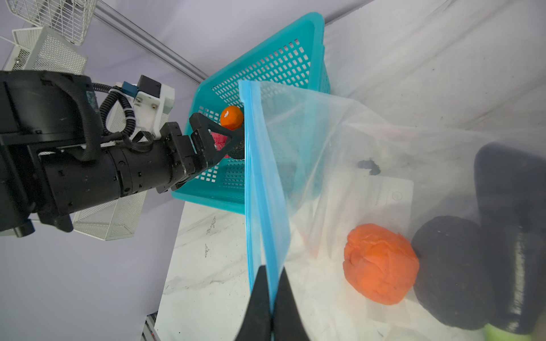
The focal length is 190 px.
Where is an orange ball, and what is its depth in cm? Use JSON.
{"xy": [382, 262], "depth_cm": 18.7}
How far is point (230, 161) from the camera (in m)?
0.482
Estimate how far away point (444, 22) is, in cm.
24.3
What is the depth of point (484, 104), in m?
0.200
